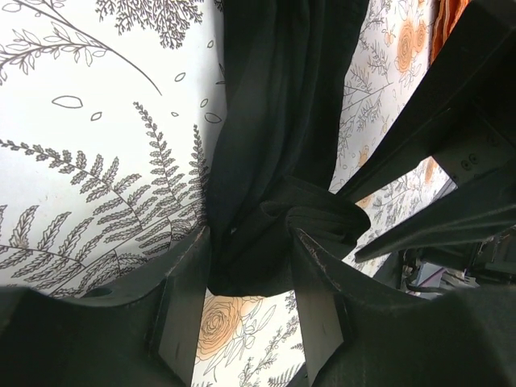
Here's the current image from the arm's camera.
I'm aiming for the orange cloth at (450, 16): left or right from here?

right

Determine if the end effector, advanced 10 cm along its pointing direction, would still be short of the orange cloth at (450, 16). Return a boolean.

True

